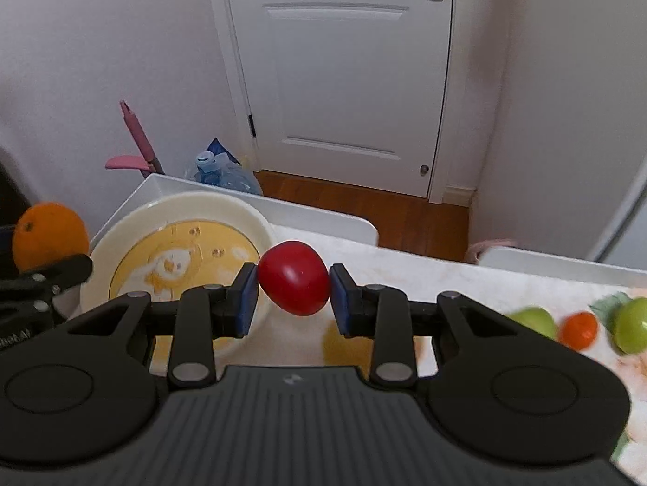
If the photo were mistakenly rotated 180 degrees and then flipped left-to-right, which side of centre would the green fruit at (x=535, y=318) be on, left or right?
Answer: right
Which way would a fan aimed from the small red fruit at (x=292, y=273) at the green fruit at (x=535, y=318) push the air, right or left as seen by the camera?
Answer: right
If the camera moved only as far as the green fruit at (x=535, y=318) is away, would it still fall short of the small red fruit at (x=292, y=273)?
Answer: no
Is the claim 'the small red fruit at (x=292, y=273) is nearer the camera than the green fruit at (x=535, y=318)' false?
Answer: no
